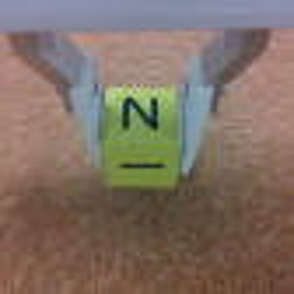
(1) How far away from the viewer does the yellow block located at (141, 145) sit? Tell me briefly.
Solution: Around 167 millimetres.
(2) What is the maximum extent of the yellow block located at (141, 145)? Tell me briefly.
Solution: It comes to about 48 millimetres.
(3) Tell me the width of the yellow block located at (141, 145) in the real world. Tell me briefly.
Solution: I'd estimate 33 millimetres.
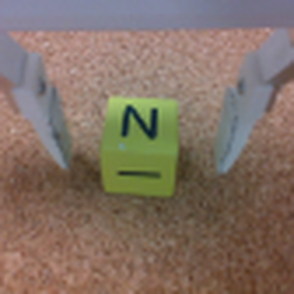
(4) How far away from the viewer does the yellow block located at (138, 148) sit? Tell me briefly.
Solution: Around 158 millimetres.
